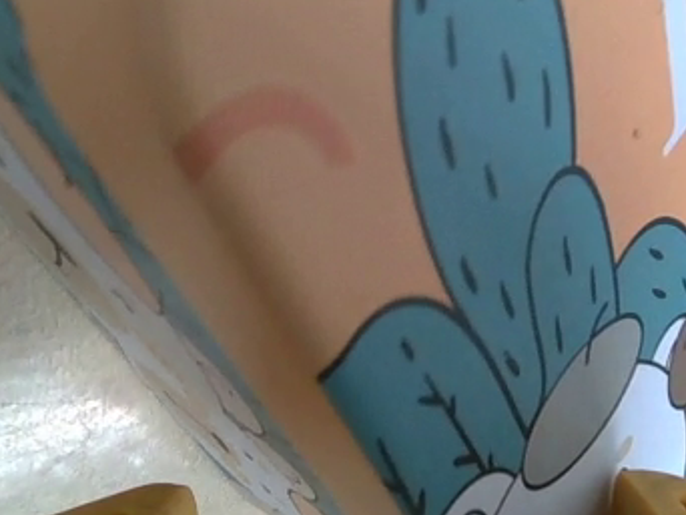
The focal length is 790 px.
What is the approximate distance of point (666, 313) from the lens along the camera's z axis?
0.09 metres

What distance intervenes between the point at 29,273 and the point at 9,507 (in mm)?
36

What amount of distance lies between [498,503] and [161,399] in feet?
0.23

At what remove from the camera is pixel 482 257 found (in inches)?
2.56

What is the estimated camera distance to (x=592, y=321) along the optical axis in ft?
0.26

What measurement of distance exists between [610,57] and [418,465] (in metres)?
0.04

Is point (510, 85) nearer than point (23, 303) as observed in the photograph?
Yes

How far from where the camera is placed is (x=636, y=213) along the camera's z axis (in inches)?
3.17

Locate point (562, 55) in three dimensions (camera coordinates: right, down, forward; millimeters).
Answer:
(19, -17, 66)

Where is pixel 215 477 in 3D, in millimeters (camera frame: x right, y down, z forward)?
(-23, 41, 148)

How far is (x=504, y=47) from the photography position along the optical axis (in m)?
0.06

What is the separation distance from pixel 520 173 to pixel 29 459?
3.60 inches

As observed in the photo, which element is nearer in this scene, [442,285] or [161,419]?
[442,285]

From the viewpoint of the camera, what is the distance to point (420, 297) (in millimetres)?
61

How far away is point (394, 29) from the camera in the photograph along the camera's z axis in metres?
0.05

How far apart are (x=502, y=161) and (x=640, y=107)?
2.2 cm

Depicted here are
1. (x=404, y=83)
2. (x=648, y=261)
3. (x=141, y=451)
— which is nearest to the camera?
(x=404, y=83)

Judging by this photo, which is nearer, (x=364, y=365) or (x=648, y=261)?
(x=364, y=365)

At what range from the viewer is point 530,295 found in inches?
2.78

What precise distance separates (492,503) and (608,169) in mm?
34

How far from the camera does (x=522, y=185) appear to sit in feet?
0.22

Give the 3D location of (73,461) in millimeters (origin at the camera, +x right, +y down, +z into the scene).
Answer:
(-42, 32, 127)

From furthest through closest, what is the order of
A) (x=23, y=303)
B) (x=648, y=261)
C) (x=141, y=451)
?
1. (x=141, y=451)
2. (x=23, y=303)
3. (x=648, y=261)
